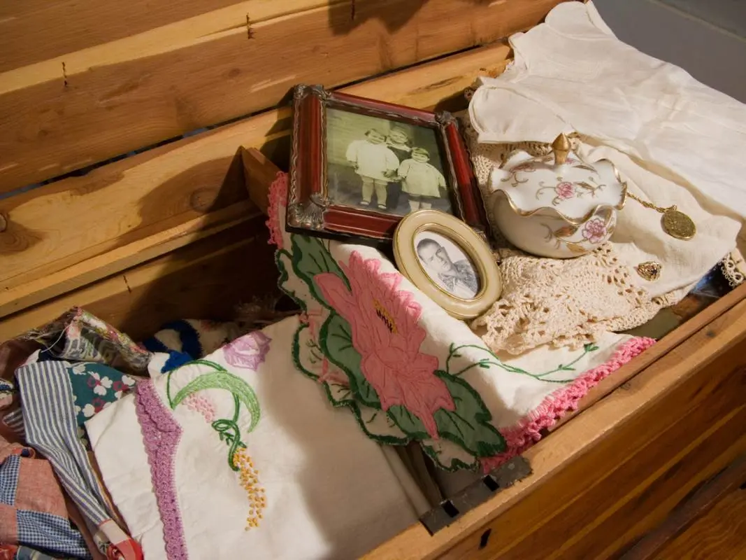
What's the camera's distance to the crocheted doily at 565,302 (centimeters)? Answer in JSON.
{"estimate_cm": 86.8}

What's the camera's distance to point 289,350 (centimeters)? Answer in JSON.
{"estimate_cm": 101.3}

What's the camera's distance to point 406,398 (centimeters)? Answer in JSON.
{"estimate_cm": 89.2}

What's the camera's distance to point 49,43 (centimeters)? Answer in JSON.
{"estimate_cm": 88.0}

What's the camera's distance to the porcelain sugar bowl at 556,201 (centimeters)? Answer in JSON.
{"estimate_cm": 88.1}

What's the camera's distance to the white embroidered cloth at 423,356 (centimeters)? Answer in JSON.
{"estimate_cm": 83.3}

